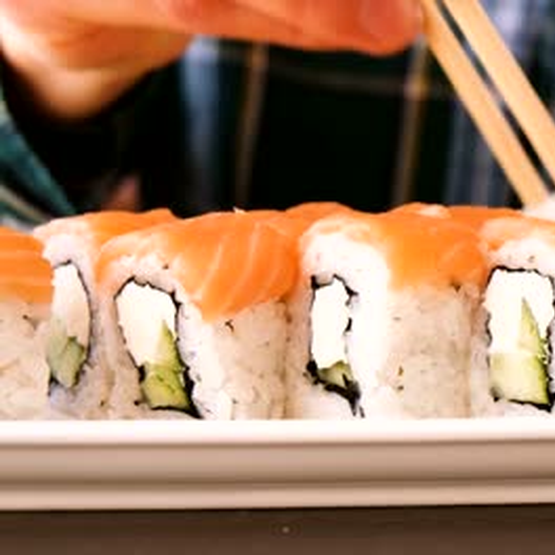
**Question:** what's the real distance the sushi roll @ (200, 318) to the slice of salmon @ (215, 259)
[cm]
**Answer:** The distance is about 1.3 cm.

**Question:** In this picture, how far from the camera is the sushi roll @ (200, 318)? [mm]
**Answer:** I'd estimate 496 mm.

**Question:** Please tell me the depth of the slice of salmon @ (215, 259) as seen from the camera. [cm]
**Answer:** It's roughly 49.5 cm from the lens.

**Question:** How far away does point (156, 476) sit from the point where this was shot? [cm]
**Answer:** The camera is 44.3 cm from point (156, 476).

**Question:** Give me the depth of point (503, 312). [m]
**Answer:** Estimated at 0.513 m.

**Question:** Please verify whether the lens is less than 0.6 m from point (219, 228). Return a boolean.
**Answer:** True

